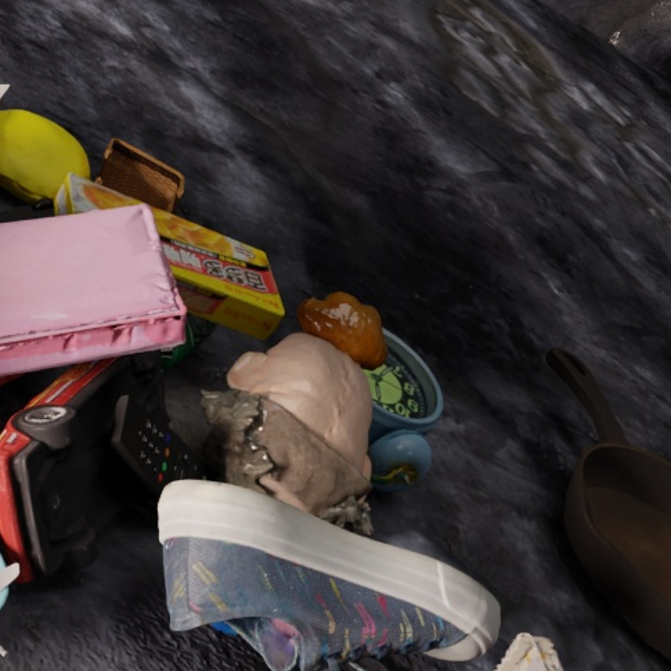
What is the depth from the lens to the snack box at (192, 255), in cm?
81.9
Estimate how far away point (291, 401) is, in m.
0.742
